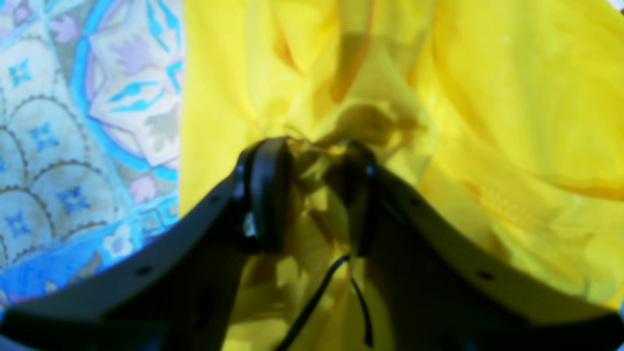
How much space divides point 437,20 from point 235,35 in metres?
0.081

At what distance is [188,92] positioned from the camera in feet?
0.372

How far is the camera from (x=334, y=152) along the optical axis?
108 millimetres

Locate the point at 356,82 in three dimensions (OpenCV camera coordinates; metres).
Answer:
(0.017, -0.036, 0.104)

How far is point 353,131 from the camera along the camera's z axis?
10.8cm

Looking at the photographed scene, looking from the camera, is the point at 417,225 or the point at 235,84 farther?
the point at 235,84

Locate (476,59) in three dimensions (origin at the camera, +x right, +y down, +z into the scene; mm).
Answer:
(65, -46, 105)

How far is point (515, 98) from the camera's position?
0.107 metres

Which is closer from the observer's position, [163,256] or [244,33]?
[163,256]

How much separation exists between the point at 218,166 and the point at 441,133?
9.6 cm

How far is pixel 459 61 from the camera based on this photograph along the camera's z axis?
0.107 meters

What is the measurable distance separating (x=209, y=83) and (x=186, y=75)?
12 mm

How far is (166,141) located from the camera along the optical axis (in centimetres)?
11.6

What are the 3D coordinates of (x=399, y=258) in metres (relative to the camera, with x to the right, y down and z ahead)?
(0.025, 0.023, 0.076)

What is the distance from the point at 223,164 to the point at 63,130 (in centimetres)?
6.7

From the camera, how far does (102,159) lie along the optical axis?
11.3 cm

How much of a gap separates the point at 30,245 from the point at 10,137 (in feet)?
0.152

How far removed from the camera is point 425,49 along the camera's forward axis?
0.107 metres

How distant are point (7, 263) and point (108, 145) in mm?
69

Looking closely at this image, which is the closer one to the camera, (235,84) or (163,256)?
(163,256)

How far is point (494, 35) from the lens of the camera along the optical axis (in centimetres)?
10.4
